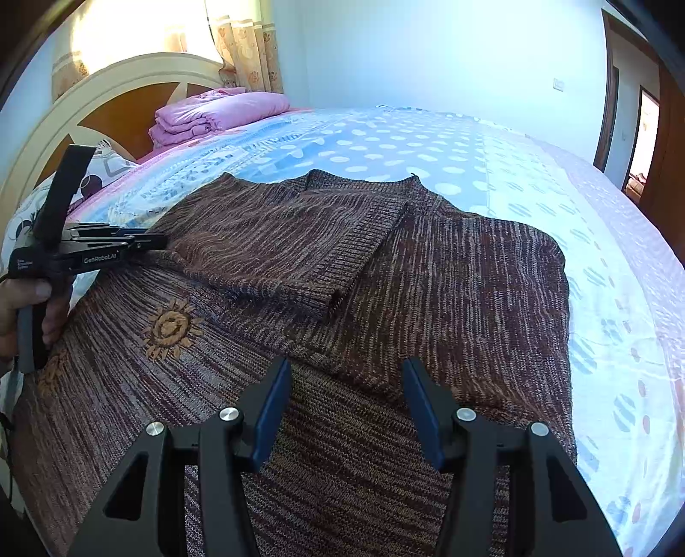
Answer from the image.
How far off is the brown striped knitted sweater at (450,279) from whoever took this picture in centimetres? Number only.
15.0

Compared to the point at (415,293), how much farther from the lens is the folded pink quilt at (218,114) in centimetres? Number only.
57.0

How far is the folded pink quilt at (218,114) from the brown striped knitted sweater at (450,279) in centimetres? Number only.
101.5

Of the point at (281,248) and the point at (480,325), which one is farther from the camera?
point at (281,248)

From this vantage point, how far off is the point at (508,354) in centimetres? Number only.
11.1

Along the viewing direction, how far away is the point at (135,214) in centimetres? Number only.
27.0

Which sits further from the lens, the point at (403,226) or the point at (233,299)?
point at (403,226)

